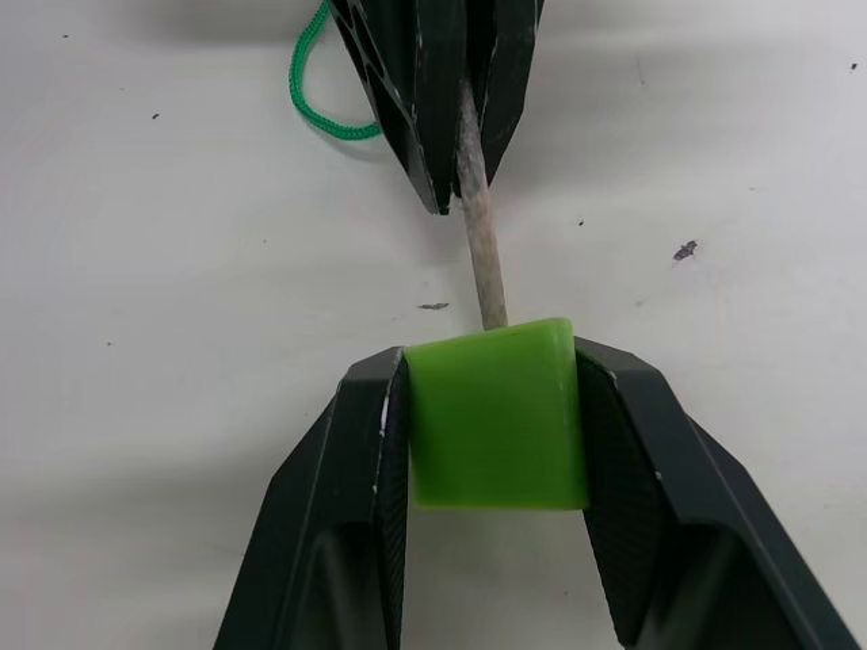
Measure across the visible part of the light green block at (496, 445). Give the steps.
True size ~ 2.8 cm
Edges: (486, 332), (502, 509)
Size in pixels = sqrt((502 - 486)**2 + (509 - 332)**2) = 178 px
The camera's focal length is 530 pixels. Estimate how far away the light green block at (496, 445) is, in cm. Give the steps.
Distance = focal length * true size / size in pixels = 530 * 2.8 / 178 = 8.3 cm
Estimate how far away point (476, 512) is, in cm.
9.3
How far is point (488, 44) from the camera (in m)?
0.084
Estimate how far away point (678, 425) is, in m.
0.066
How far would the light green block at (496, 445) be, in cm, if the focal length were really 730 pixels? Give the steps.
Distance = focal length * true size / size in pixels = 730 * 2.8 / 178 = 11.5 cm
